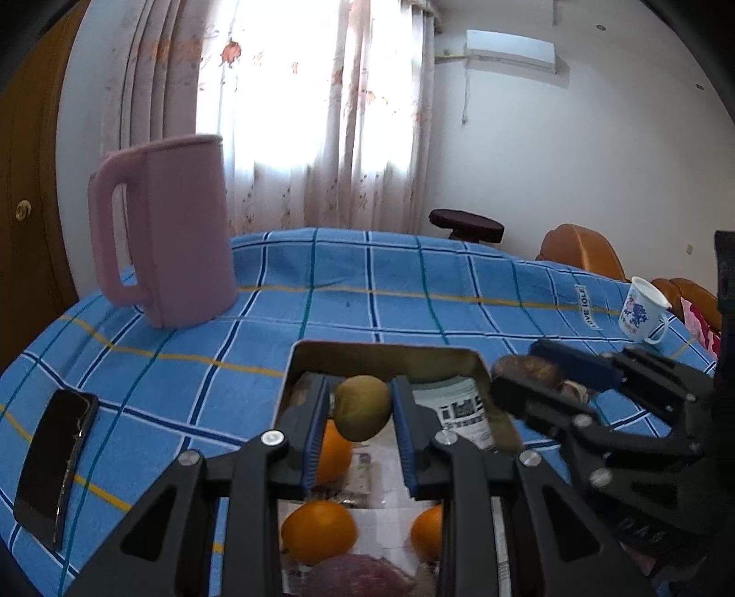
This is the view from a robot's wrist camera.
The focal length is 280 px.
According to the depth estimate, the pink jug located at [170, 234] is 23.6 centimeters from the camera.
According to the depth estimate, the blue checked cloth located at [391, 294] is 36.9 centimeters from the camera.
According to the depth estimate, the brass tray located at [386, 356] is 21.8 centimeters from the camera.
